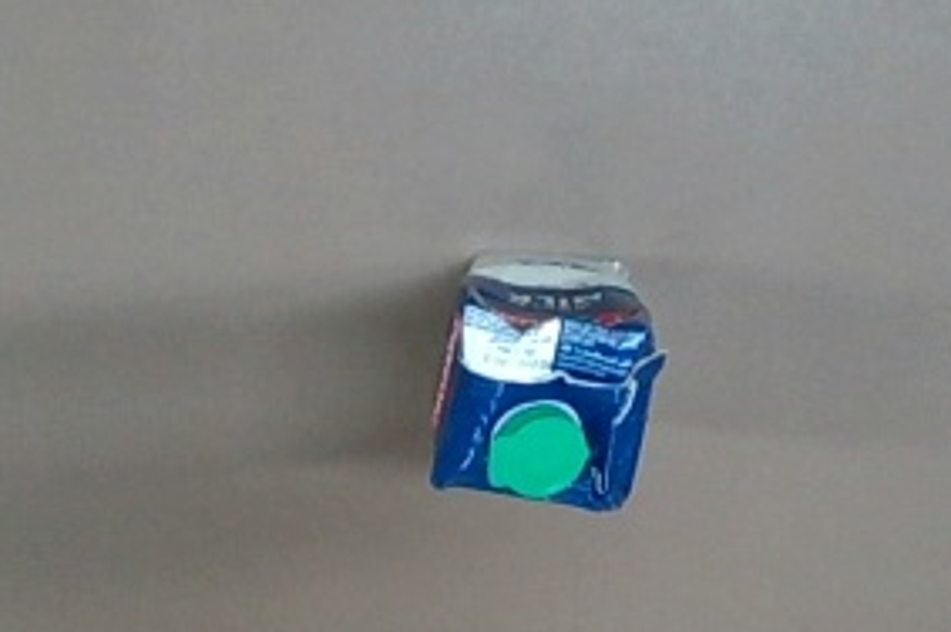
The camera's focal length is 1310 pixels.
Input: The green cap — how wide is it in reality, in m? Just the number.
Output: 0.034
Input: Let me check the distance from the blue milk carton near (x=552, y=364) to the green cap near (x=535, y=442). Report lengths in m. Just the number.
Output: 0.026
